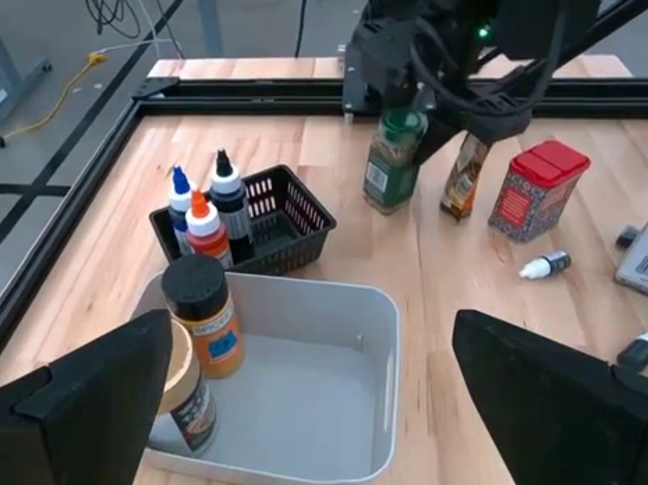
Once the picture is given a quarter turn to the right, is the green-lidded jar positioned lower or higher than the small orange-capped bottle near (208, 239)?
lower
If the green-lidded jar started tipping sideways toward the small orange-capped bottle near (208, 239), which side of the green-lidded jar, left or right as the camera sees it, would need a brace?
left
